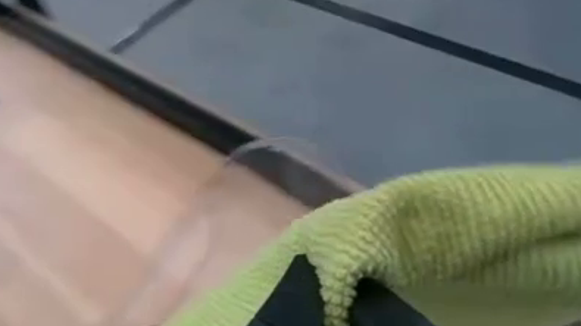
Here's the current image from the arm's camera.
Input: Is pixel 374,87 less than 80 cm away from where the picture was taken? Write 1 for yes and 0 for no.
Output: 0
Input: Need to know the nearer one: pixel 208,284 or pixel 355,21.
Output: Looks like pixel 208,284.
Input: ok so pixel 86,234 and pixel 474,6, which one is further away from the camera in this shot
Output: Looks like pixel 474,6.
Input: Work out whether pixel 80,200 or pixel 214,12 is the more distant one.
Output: Pixel 214,12 is further.
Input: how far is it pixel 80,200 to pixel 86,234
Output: ~3 cm
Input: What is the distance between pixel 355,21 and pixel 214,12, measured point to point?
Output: Roughly 60 cm in a straight line.
